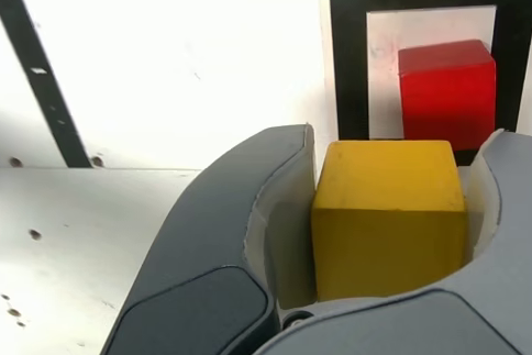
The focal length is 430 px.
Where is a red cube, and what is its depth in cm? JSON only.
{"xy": [447, 79], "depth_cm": 18.3}
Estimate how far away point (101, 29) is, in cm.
23.8
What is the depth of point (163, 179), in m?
0.29
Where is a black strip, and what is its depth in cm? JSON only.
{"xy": [47, 88], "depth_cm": 26.3}
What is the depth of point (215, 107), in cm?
25.3
